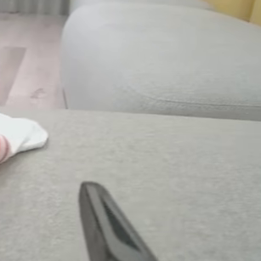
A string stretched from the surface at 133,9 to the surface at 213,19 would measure 23 centimetres.
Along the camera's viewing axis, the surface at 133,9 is 140 centimetres out.
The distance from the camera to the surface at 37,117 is 42 centimetres.
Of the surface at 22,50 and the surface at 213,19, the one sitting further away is the surface at 22,50.
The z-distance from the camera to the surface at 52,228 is 25 centimetres.
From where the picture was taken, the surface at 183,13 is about 138 centimetres away.
